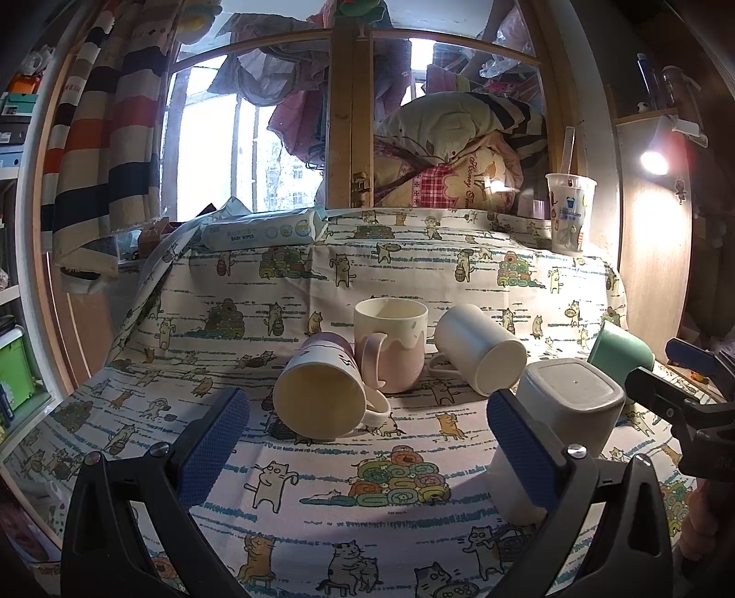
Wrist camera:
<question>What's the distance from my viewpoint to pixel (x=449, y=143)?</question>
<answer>about 55.0 cm</answer>
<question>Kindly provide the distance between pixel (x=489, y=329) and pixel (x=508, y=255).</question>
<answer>about 20.7 cm</answer>
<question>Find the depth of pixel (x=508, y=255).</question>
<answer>about 43.7 cm</answer>
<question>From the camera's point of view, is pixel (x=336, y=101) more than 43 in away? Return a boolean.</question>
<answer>false</answer>
